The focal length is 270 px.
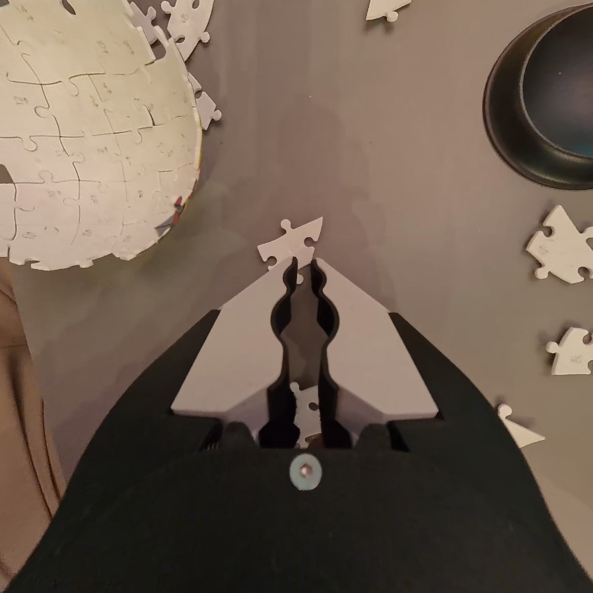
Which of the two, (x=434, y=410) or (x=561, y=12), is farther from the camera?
(x=561, y=12)

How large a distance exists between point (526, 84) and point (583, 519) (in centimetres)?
21.8

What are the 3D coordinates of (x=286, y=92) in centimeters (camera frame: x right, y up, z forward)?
(-0.5, 12.0, 15.3)

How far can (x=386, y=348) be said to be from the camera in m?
0.081

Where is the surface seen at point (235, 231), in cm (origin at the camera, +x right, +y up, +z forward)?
(-3.6, 3.9, 16.1)

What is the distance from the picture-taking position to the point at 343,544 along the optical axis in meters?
0.043

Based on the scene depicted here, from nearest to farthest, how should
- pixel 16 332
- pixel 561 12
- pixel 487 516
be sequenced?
pixel 487 516
pixel 561 12
pixel 16 332

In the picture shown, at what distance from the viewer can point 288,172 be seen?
15.5 centimetres

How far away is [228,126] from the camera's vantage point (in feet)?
0.523

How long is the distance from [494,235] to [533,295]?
0.037m

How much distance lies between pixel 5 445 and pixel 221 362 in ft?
0.875

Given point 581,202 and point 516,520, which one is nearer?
point 516,520

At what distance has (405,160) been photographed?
0.473 feet

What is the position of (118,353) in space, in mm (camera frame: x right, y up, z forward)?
(-113, -36, 176)

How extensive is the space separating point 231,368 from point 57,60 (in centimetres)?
18.3

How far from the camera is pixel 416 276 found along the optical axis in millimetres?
146

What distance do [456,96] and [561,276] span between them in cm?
10.9

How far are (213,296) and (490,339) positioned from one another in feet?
0.514

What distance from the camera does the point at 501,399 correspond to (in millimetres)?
141

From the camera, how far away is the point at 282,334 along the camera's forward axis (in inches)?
6.27

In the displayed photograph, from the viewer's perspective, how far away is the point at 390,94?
144 mm

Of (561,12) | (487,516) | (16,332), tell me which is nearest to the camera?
(487,516)

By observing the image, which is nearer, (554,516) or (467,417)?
(467,417)
